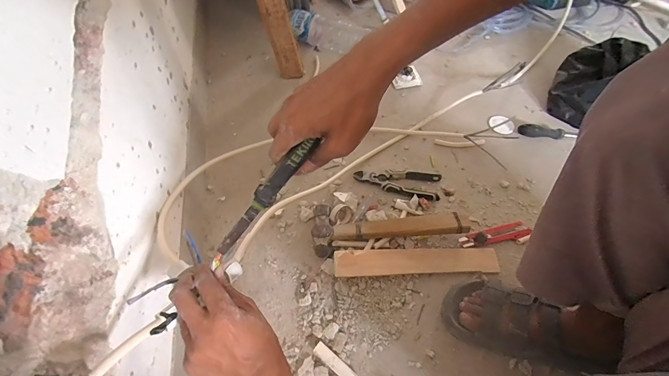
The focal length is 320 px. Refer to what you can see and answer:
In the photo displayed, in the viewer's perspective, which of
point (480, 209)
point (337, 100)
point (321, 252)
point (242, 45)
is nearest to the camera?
point (337, 100)

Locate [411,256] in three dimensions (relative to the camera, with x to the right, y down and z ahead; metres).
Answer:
(0.142, 0.127, 0.590)

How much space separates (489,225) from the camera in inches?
25.61

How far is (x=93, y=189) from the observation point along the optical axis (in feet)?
1.095

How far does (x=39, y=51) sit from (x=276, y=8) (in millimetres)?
563

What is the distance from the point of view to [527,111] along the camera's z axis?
32.52 inches

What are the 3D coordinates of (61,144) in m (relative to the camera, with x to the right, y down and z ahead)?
(-0.254, -0.041, 0.295)

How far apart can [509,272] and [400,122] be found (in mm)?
418

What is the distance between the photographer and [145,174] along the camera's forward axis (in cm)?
44.9

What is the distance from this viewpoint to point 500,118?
798 mm

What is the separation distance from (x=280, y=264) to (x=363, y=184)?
0.807 feet

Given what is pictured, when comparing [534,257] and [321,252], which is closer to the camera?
[534,257]

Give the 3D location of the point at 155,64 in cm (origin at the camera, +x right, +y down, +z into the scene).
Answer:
(-31.4, -21.6, 55.6)

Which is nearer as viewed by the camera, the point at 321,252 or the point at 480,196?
the point at 321,252

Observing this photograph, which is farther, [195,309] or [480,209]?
[480,209]

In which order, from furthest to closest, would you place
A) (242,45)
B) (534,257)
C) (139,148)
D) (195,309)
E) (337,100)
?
(242,45)
(139,148)
(534,257)
(195,309)
(337,100)

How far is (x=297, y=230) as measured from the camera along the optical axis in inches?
25.46

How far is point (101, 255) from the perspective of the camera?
0.339 m

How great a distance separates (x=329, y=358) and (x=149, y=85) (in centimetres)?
52.6

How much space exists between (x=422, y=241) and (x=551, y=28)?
0.923 meters

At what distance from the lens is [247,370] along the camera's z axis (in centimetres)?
30.8

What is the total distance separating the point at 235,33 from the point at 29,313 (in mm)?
920

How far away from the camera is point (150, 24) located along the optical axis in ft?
1.836
